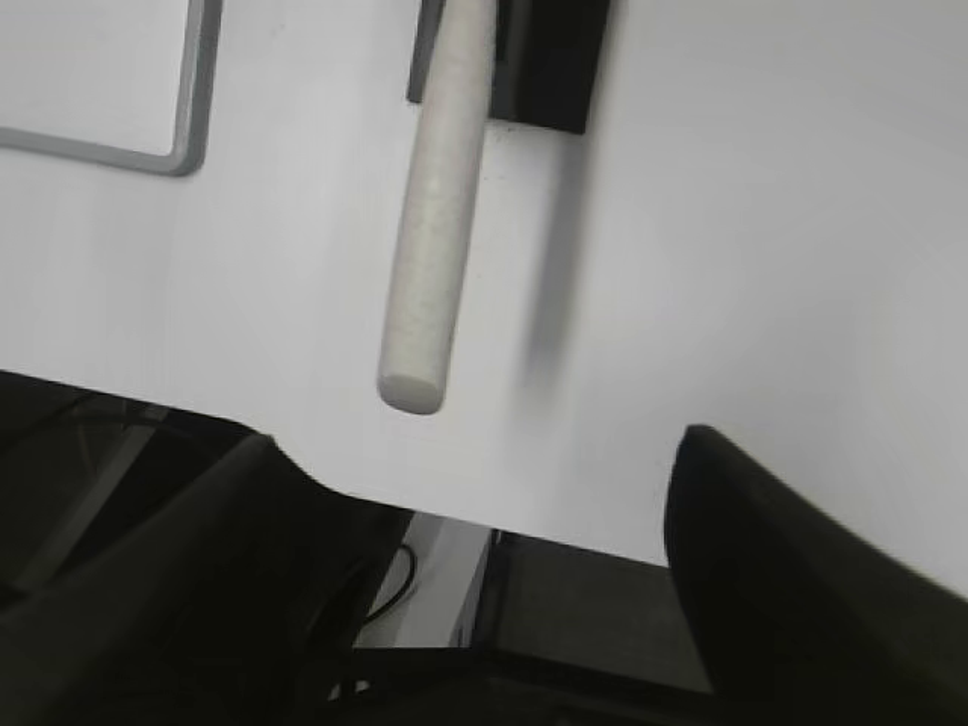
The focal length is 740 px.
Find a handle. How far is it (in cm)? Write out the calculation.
Pixel: (445, 162)
Endpoints: (406, 199), (472, 209)
Span in the image = √((472 - 406)² + (209 - 199)²) = 67 px
Real span ≈ 1.7 cm
Distance = focal length · real span / span in the image = 740 · 1.7 / 67 = 18.8 cm
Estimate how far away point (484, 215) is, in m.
0.331
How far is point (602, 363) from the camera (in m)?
0.338
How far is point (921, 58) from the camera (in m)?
0.305
